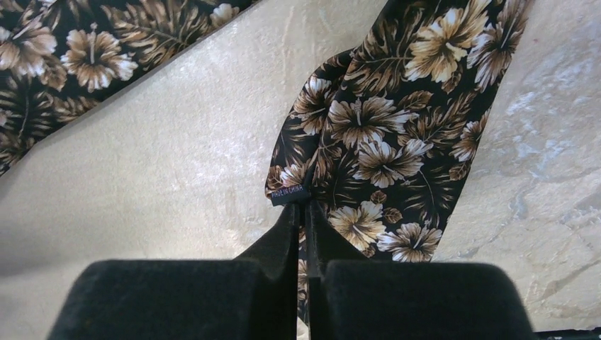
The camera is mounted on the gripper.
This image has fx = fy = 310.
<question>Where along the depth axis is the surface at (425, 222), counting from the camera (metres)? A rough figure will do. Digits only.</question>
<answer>0.14</answer>
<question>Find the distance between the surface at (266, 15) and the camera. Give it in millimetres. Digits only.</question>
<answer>114</answer>
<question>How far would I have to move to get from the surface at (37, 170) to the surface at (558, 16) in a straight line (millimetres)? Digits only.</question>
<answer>239</answer>
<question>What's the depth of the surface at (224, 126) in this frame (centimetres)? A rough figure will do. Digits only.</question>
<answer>14</answer>
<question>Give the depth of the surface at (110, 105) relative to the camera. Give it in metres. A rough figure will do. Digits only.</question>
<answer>0.14</answer>
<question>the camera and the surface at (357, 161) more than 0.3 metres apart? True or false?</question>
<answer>false</answer>
